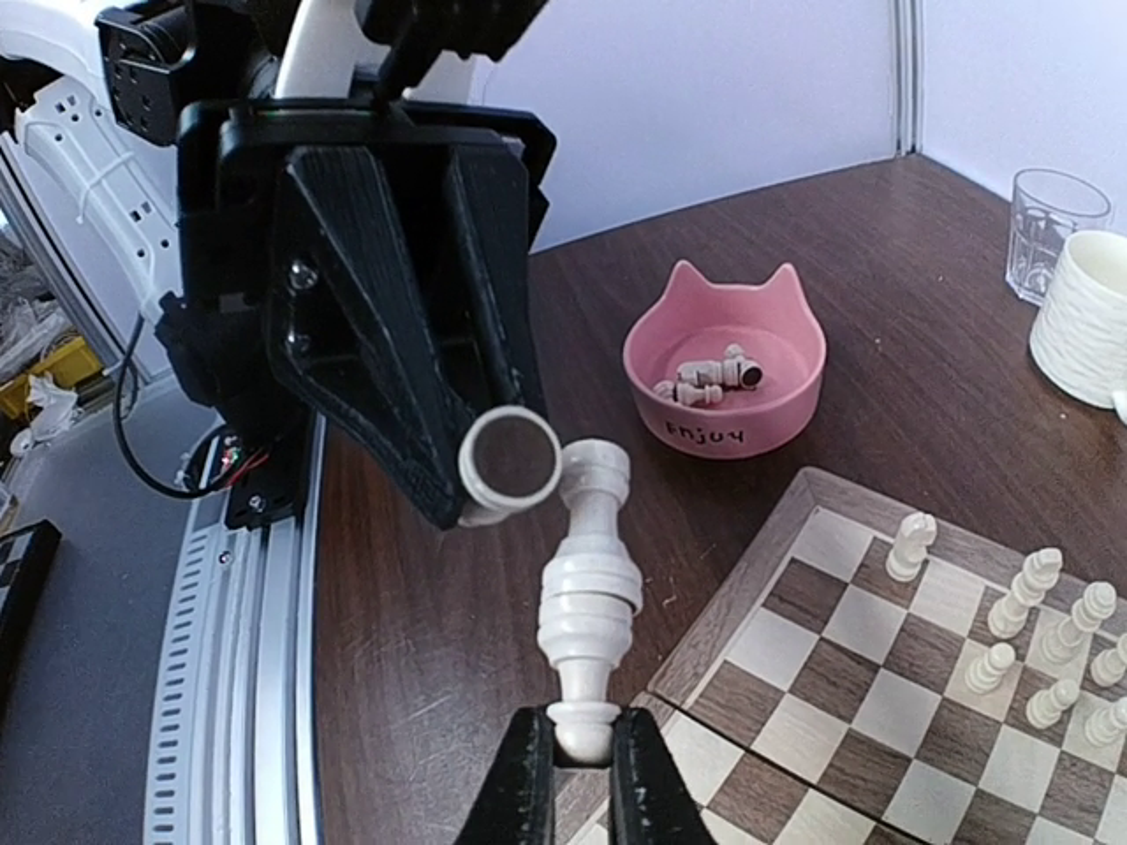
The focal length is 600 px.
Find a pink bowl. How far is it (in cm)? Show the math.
Position in the image: (698, 315)
Edge pixels: (623, 357), (822, 364)
Span in pixels = √((822 − 623)² + (364 − 357)²) = 199 px
Physical span ≈ 12.4 cm
Distance = focal length × physical span / span in pixels = 600 × 12.4 / 199 = 37.4 cm
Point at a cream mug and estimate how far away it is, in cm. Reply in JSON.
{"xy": [1078, 342], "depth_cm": 28.2}
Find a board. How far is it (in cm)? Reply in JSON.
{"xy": [828, 722], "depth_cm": 20.2}
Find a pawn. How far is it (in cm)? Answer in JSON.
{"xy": [988, 669], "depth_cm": 17.9}
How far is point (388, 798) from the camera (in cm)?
23.8
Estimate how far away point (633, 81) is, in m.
0.543
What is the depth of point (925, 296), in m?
0.408
